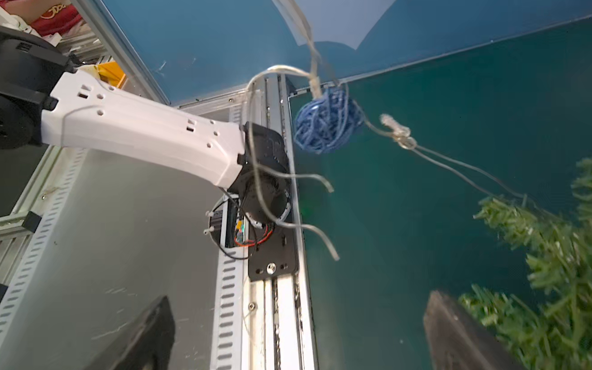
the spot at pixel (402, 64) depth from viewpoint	25.9 inches
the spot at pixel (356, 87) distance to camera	24.6 inches
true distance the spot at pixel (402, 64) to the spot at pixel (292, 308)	20.8 inches
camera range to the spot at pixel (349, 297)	16.2 inches
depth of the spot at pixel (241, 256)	18.6 inches
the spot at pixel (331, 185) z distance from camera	20.0 inches
